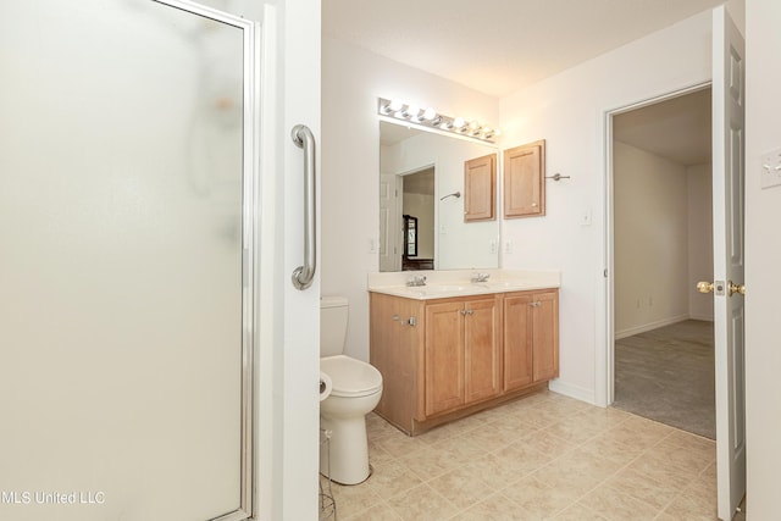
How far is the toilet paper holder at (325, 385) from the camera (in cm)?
153.5
